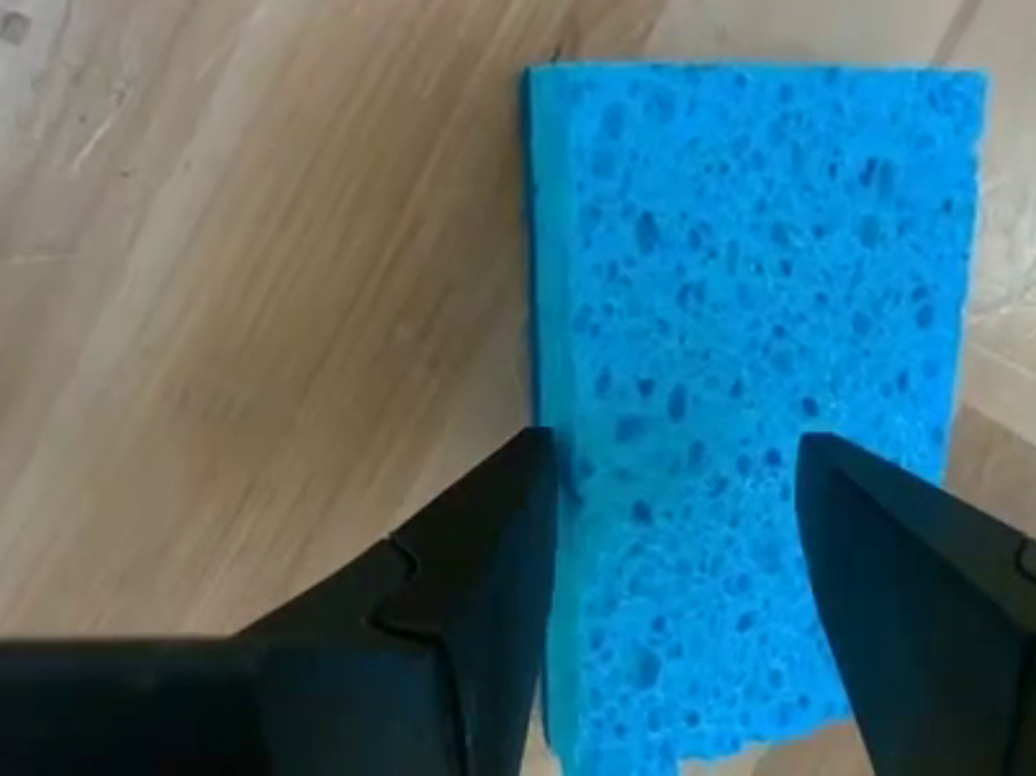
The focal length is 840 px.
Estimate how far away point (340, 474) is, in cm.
10.9
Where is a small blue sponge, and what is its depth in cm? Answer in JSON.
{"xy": [762, 260], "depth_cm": 10.4}
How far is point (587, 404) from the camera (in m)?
0.10
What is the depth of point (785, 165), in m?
0.10
